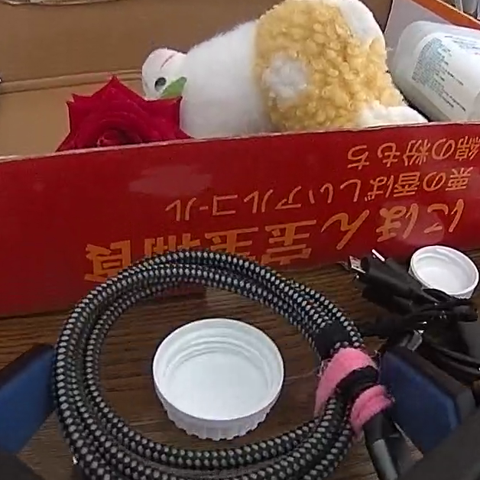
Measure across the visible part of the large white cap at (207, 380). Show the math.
True size ≈ 4.2 cm
Edge pixels: (156, 394), (283, 362)
Size in the image = √((283 − 156)² + (394 − 362)²) = 131 px
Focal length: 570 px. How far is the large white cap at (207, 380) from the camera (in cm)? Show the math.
Depth = focal length × true size ÷ size in the image = 570 × 4.2 ÷ 131 = 18.3 cm
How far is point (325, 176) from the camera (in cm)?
19.9
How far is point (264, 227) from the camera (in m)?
0.208
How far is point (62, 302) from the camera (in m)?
0.210
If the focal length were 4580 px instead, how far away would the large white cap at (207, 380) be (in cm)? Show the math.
Depth = focal length × true size ÷ size in the image = 4580 × 4.2 ÷ 131 = 146.8 cm
